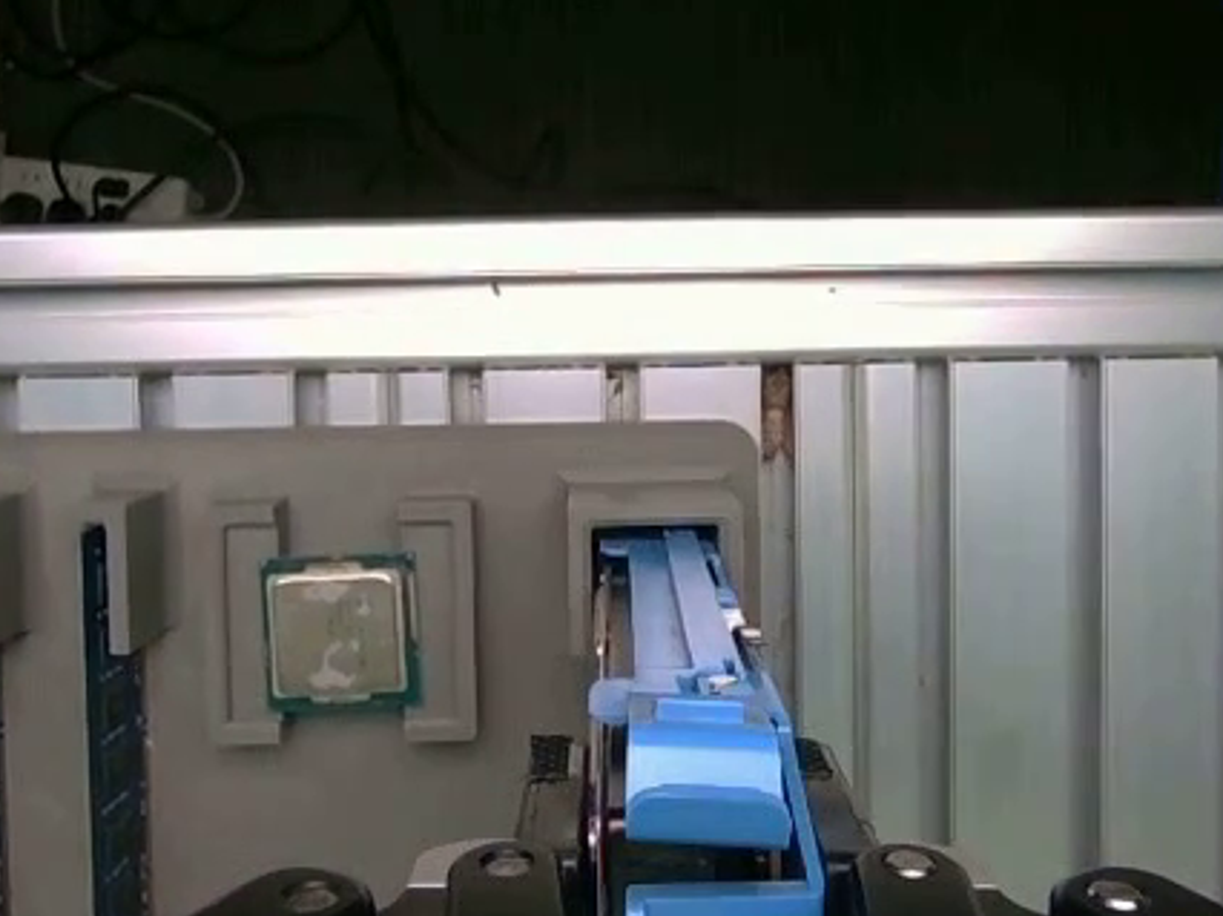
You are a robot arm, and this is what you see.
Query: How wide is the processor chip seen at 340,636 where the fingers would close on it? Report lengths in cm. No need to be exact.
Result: 4
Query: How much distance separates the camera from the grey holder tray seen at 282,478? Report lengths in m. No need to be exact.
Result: 0.28
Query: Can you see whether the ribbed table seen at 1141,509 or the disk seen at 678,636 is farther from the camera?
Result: ribbed table
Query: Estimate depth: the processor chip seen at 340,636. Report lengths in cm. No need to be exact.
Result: 27
